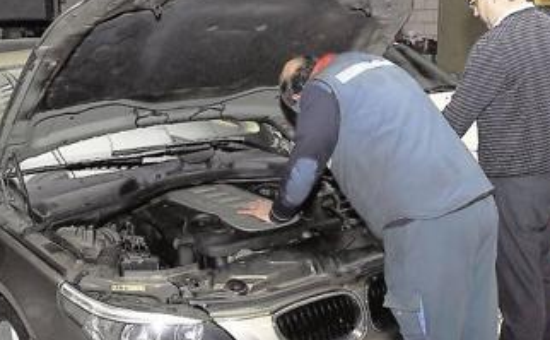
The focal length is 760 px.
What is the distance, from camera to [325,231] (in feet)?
8.01

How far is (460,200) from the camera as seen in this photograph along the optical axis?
6.72 feet

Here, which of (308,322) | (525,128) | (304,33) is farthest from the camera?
(304,33)

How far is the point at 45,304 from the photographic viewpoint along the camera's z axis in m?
2.02

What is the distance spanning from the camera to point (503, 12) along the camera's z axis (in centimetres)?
248

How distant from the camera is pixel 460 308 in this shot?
6.88ft

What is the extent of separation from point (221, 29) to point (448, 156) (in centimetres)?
101

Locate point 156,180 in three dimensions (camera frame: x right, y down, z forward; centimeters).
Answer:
(-44, 4, 281)

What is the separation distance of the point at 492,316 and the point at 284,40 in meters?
1.29

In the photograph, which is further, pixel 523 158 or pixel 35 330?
pixel 523 158

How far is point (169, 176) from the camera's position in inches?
110

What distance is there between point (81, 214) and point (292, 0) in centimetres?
101

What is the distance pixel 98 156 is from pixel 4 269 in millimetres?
755

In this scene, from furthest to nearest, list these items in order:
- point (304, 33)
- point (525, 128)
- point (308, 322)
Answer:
point (304, 33) > point (525, 128) > point (308, 322)

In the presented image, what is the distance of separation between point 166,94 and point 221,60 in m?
0.24

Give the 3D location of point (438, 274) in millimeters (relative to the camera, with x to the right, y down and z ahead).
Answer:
(438, 280, 2040)

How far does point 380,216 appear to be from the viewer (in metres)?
2.10

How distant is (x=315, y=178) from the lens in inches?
83.8

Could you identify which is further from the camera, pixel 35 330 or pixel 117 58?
pixel 117 58

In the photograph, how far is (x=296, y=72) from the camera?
2.26 metres

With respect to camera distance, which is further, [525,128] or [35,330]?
[525,128]

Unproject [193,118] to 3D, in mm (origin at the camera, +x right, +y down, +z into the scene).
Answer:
(-323, -204, 3058)

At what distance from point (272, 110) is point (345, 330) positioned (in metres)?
1.39
